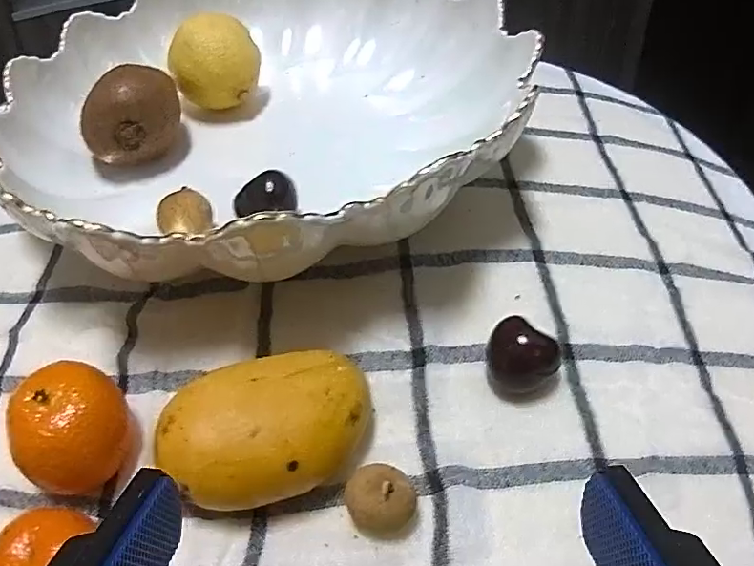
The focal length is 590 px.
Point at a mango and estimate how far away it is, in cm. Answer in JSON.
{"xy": [257, 431], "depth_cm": 17.2}
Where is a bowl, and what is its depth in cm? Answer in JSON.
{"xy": [395, 92], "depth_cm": 33.7}
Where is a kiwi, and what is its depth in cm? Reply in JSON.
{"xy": [130, 117], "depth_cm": 26.5}
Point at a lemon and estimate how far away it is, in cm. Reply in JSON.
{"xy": [215, 57], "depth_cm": 29.3}
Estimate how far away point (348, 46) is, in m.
0.358
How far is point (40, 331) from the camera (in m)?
0.235
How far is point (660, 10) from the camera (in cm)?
71.6
